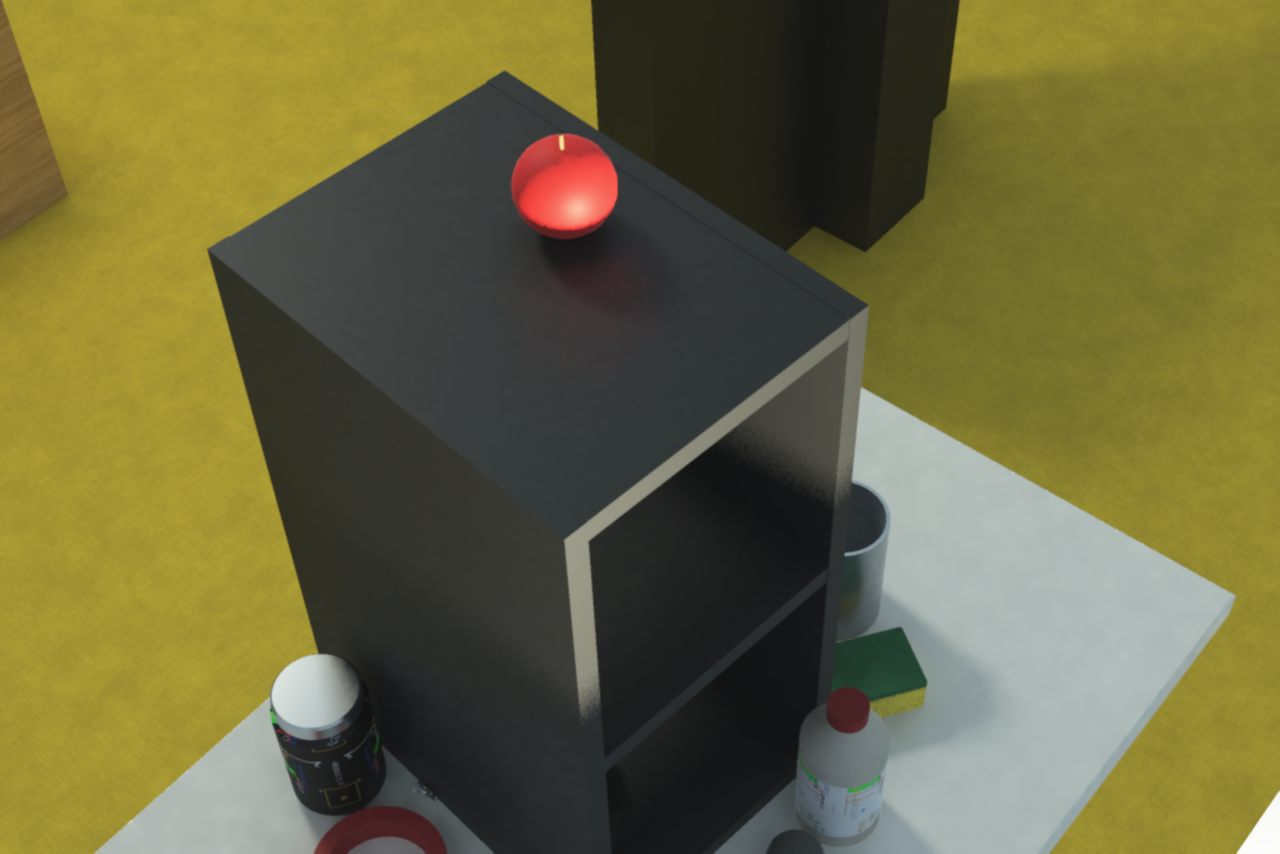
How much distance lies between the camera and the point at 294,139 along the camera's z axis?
2975mm

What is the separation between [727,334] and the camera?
103.4cm

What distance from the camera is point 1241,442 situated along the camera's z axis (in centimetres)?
249.7

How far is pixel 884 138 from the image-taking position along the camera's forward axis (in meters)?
2.616

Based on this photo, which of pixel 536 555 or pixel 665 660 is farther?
pixel 665 660

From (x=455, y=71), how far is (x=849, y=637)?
1848mm

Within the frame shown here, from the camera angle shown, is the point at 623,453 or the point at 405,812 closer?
the point at 623,453

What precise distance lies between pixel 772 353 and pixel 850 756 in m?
0.377

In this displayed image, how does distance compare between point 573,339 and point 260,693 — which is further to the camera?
point 260,693

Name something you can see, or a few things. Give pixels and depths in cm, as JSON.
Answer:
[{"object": "jar", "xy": [327, 734], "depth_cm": 129.7}]

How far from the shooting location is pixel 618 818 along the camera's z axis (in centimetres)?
135.5

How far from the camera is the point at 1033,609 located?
4.892ft

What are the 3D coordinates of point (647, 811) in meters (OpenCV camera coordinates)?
(0.006, 0.286, 1.359)

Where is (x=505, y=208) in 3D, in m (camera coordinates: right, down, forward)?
(-0.082, -0.133, 1.110)

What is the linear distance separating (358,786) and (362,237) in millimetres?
463

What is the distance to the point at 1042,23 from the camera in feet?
10.275

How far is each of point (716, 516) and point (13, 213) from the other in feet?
6.297

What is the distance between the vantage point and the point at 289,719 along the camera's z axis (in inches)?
51.01
